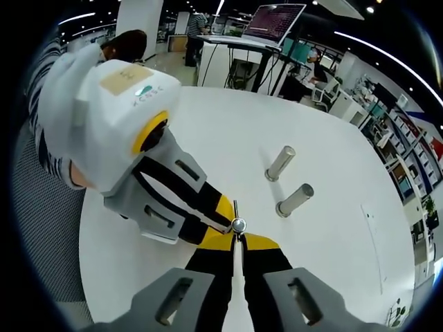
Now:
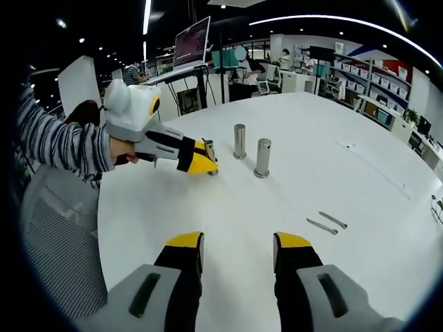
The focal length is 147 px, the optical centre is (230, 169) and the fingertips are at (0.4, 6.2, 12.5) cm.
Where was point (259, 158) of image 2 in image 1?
[291, 199]
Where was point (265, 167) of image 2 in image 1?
[291, 209]
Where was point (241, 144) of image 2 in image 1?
[280, 168]
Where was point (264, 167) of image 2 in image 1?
[289, 208]
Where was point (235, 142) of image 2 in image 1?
[275, 161]
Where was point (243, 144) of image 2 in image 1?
[282, 169]
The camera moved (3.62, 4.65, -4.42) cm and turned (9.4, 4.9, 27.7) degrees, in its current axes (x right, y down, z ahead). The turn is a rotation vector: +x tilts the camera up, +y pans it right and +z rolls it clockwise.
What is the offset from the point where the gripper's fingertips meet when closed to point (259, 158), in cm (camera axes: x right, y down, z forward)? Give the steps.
Same point in image 1: (291, 199)
Lens distortion: small
Without the rotation = (291, 199) rotated by (-9.4, -4.9, -27.7) degrees = (291, 193)
Disparity in y = 193 - 158 = 35 px
Pixels from centre = 193 - 169 = 24 px
Depth = (focal length * move down - pixels from centre * move ahead) / disparity = (147 * 4.65 - 24 * (-4.42)) / 35 = (683.55 - (-106.08)) / 35 = 789.63 / 35 = 22.6 cm
Right of the camera = (x - centre x) * depth / focal length = (259 - 230) * 22.6 / 147 = 4.5 cm
Down from the camera = (y - centre y) * depth / focal length = (158 - 169) * 22.6 / 147 = -1.7 cm
From the fingertips = (right, down, depth) - fingertips = (4.5, -1.7, 22.6) - (0.4, 6.2, 12.5) = (4.1, -7.9, 10.1) cm
Between the fingers? no
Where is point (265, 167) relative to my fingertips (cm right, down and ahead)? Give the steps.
Same point in image 1: (291, 209)
Lens distortion: small
Without the rotation = (291, 209) rotated by (-9.4, -4.9, -27.7) degrees = (297, 202)
Disparity in y = 202 - 167 = 35 px
Pixels from centre = 202 - 169 = 33 px
Depth = (focal length * move down - pixels from centre * move ahead) / disparity = (147 * 4.65 - 33 * (-4.42)) / 35 = (683.55 - (-145.86)) / 35 = 829.41 / 35 = 23.7 cm
Right of the camera = (x - centre x) * depth / focal length = (265 - 230) * 23.7 / 147 = 5.6 cm
Down from the camera = (y - centre y) * depth / focal length = (167 - 169) * 23.7 / 147 = -0.3 cm
From the fingertips = (right, down, depth) - fingertips = (5.6, -0.3, 23.7) - (0.4, 6.2, 12.5) = (5.2, -6.5, 11.2) cm
Between the fingers? no
